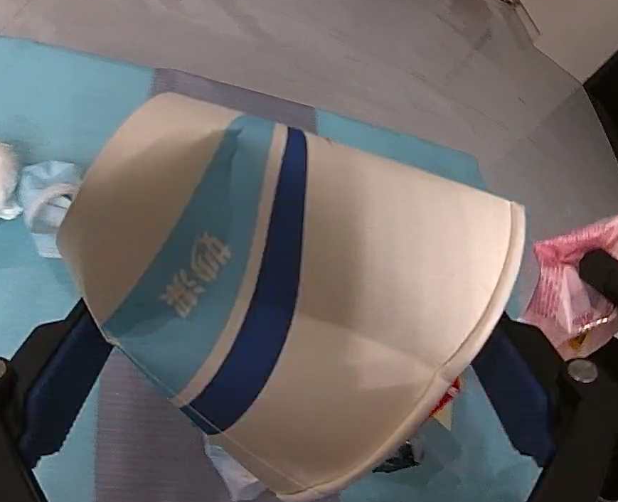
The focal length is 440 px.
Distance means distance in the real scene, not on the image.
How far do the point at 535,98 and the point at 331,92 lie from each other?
1109mm

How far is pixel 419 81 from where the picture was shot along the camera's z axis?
1201mm

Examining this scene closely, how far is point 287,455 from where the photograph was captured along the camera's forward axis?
83 millimetres

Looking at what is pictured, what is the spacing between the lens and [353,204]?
8.8 centimetres

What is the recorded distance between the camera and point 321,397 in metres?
0.081

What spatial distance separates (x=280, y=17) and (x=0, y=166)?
99.8 cm

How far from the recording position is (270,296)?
82 mm

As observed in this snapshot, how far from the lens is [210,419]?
8.4 centimetres

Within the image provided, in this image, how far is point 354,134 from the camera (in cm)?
46.0

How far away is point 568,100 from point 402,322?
7.413 ft

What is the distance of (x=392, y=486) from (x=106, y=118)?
0.384 meters

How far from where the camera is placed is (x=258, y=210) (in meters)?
0.085

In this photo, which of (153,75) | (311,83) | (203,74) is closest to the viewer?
(153,75)

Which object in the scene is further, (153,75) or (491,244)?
(153,75)

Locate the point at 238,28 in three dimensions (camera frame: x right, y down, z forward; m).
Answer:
(-0.168, -0.527, 0.944)

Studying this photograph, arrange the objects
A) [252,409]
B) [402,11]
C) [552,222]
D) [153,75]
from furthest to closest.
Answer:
[402,11] > [552,222] > [153,75] > [252,409]

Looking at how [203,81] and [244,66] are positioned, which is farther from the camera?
[244,66]

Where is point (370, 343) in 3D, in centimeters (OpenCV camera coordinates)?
(1.1, 1.8, 8.1)

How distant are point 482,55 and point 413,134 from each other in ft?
2.557

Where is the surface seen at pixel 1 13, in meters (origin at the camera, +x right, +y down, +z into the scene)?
(-0.654, -0.467, 0.654)

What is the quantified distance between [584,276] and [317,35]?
41.83 inches

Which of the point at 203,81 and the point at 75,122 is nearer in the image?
the point at 75,122

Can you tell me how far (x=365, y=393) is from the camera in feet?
0.263
